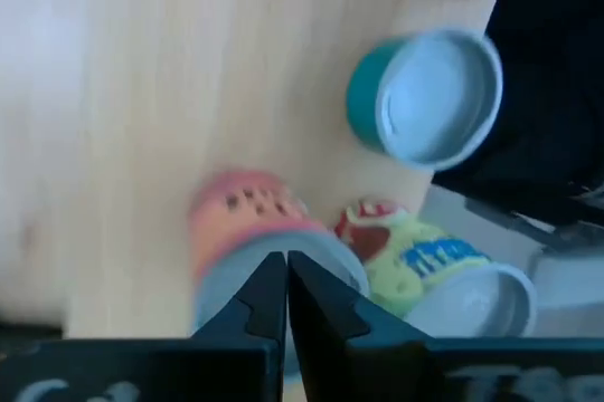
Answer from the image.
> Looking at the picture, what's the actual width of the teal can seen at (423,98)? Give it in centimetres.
7.3
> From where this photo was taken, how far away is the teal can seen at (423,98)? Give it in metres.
0.176
